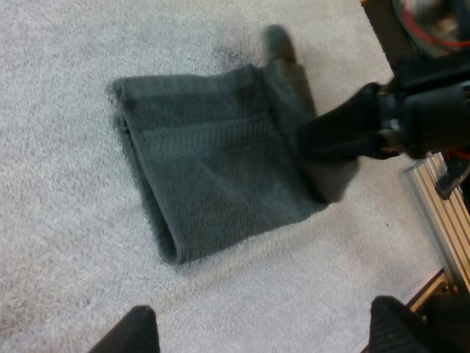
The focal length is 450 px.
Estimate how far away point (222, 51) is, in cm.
37.5
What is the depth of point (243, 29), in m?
0.401
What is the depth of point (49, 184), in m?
0.253
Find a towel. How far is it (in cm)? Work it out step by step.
Pixel: (222, 179)
Opposite edges: (205, 77), (245, 237)
Size in the image = sqrt((245 - 205)^2 + (237 - 77)^2) = 165 px
Real size ≈ 12.5 cm
Distance = focal length * real size / size in the image = 450 * 12.5 / 165 = 34.1 cm
